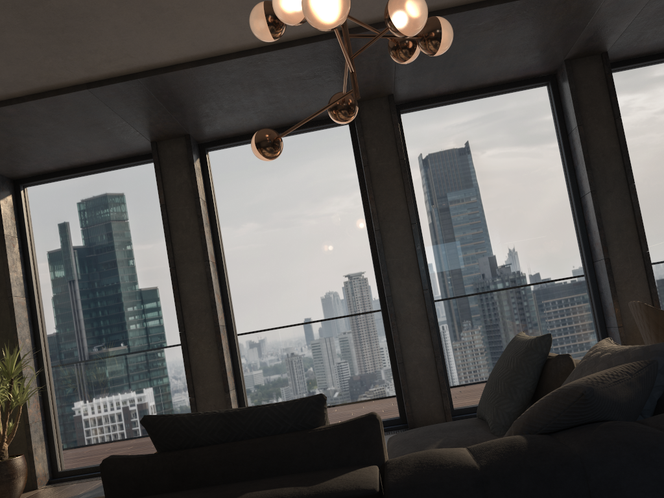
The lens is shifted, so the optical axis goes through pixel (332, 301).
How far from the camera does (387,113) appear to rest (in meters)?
5.22

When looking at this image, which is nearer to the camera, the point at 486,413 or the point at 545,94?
the point at 486,413

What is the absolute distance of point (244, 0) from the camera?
3.53 m

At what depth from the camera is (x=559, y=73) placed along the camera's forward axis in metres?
5.24

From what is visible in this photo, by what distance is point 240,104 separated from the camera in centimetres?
487

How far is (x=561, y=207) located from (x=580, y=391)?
438cm

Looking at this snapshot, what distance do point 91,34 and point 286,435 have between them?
3.24m

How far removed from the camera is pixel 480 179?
5.38 metres

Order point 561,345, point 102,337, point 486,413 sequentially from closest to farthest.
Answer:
1. point 486,413
2. point 561,345
3. point 102,337

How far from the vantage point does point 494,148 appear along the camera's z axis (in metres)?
5.39

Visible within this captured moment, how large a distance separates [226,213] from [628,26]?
381cm

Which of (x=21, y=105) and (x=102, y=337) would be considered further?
(x=102, y=337)

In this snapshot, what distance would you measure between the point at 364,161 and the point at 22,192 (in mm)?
3435

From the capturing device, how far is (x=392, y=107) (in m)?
5.18

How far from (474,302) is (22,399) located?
4.06 m

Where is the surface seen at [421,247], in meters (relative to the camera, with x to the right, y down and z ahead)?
(0.84, -0.51, 5.35)

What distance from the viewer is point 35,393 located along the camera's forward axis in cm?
547

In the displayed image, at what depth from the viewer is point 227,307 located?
17.9 ft

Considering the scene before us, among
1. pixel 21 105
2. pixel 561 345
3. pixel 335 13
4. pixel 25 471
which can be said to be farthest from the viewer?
pixel 561 345

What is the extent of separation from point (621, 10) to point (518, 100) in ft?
3.86

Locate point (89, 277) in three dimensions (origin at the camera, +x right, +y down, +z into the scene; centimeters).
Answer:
(-239, -24, 564)

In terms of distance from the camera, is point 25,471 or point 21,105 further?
point 25,471

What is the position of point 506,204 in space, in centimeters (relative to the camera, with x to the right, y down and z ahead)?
(163, -91, 535)
